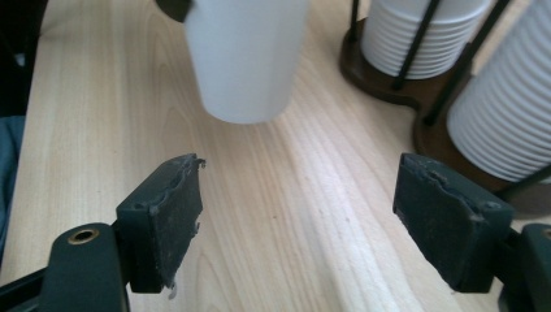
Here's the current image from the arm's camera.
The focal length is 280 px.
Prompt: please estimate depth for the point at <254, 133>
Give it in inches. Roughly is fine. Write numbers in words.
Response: nine inches

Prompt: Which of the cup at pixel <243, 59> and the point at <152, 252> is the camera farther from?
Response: the cup at pixel <243, 59>

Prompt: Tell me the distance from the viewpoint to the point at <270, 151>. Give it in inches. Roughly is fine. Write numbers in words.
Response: eight inches

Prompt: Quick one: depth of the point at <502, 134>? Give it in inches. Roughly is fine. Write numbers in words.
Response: six inches

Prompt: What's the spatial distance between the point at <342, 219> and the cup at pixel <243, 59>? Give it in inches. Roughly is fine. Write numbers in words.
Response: five inches

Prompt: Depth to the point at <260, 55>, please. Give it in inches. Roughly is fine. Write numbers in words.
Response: five inches

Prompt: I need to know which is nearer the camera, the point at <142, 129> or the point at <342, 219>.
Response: the point at <342, 219>

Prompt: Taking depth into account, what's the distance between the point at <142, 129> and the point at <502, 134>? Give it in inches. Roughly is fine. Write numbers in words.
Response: ten inches

